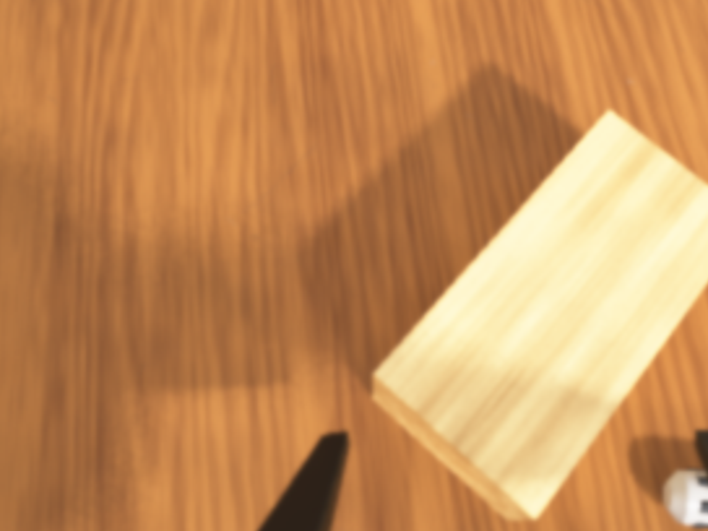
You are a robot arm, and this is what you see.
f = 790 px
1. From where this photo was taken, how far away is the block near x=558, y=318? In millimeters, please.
151 millimeters
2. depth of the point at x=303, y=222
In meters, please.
0.191 meters
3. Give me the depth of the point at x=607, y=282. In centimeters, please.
15.3 centimeters
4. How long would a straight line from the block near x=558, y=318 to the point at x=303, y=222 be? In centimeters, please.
6.8 centimeters
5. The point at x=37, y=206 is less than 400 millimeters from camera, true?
yes
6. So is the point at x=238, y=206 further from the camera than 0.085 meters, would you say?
yes
